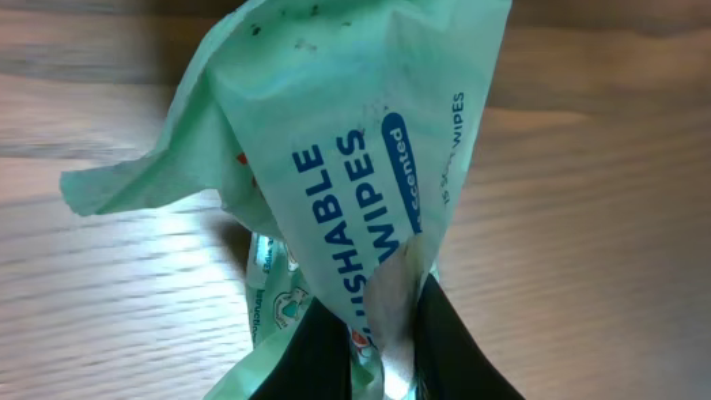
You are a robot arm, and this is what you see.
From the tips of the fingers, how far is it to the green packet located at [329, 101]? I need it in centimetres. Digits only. 4.9
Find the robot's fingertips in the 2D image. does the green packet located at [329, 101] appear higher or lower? higher
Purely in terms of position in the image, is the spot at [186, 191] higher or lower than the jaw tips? higher
